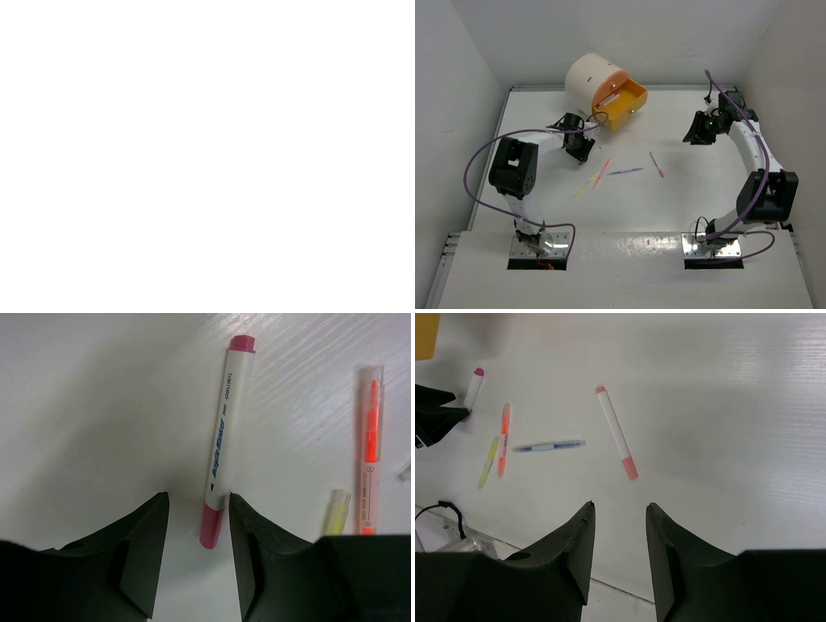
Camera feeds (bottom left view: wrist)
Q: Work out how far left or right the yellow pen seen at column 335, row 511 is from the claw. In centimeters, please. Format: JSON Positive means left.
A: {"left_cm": -9.2}
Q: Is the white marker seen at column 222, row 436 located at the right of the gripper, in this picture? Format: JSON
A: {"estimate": true}
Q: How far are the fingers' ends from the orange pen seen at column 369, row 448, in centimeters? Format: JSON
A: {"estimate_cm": 10.6}
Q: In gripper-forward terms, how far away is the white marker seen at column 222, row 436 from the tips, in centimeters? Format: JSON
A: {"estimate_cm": 2.1}
